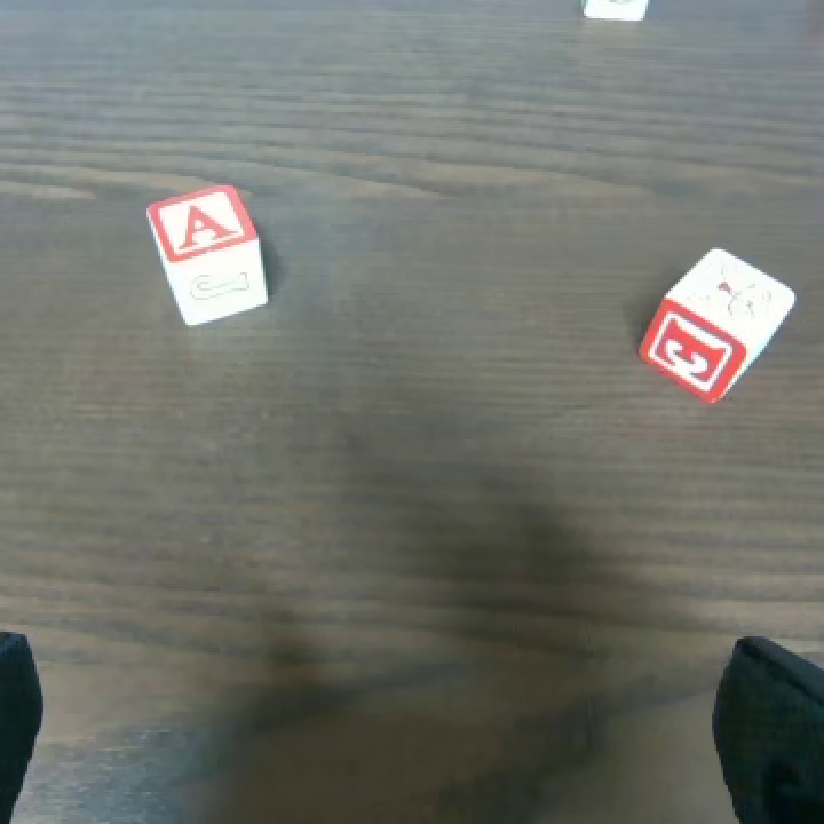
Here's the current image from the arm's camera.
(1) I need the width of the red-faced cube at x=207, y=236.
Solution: 0.030 metres, roughly.
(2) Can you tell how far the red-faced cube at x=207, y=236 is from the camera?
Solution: Close to 0.236 metres.
